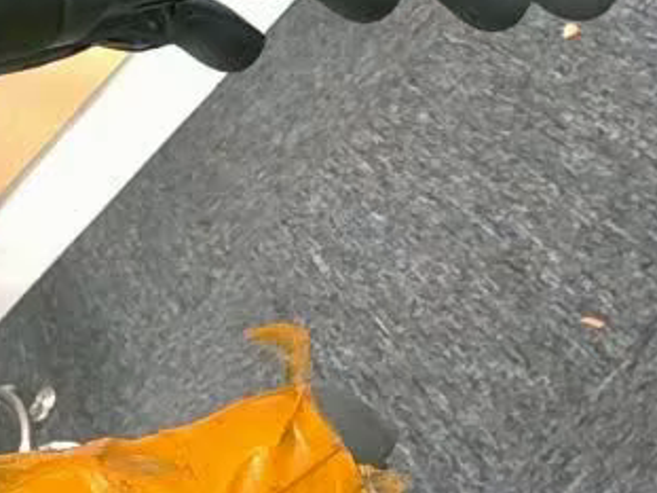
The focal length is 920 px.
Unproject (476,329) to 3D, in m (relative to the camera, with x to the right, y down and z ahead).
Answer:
(0.095, 0.052, 0.580)

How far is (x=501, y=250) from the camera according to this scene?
59.0cm

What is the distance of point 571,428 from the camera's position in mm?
508

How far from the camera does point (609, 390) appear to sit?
0.502 meters

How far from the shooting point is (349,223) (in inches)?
27.42

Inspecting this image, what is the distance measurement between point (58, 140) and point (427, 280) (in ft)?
1.315

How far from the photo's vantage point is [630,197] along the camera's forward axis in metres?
0.540

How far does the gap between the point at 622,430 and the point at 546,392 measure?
53 mm

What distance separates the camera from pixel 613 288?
0.524 metres

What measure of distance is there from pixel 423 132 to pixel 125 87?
0.957ft

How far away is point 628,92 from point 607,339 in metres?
0.163

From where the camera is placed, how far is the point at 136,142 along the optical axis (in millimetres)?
841

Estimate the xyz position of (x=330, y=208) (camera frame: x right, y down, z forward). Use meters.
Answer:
(0.003, -0.030, 0.717)

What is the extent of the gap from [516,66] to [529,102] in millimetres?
34

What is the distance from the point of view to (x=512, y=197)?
601 mm

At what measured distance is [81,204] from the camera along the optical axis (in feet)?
2.820

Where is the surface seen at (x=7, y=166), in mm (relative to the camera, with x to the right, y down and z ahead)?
(-295, -74, 855)
